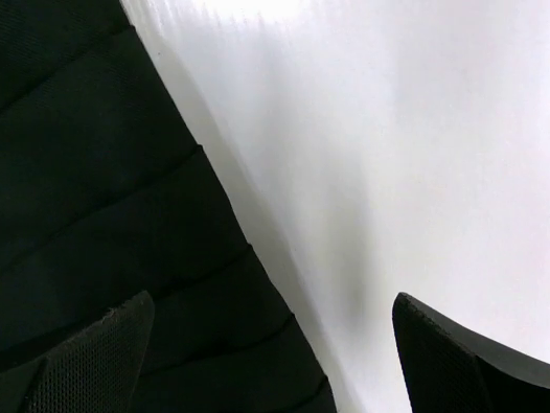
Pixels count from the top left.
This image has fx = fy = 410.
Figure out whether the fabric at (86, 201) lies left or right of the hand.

Relative to the gripper, the fabric at (86, 201) is on the left.

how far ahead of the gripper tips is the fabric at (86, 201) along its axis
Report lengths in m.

Along the tool axis, the fabric at (86, 201) sits beyond the tool tip by 0.040 metres.

